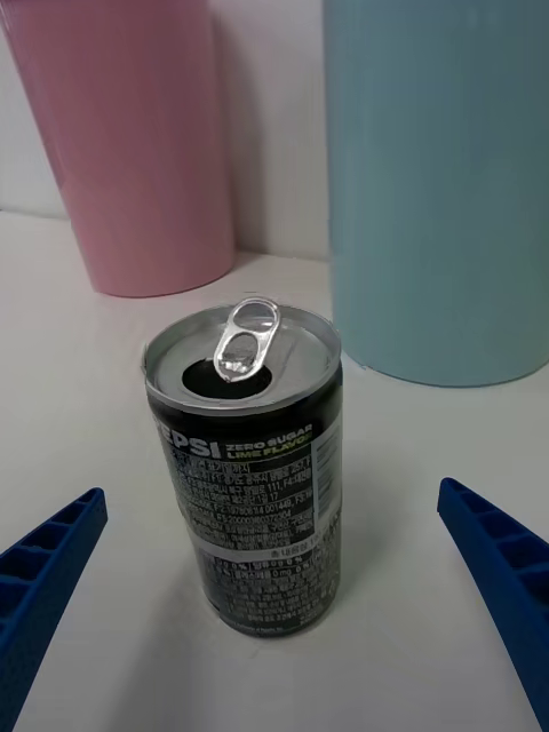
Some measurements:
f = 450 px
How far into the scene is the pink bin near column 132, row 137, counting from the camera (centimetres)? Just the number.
33.7

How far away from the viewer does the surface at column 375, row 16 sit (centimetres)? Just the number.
18.6

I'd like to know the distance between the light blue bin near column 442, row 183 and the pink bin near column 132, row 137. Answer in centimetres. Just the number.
24.3

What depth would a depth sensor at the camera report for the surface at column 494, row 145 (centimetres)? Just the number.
19.0

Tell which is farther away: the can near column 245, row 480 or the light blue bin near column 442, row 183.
light blue bin

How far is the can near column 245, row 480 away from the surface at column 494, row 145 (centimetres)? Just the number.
17.9

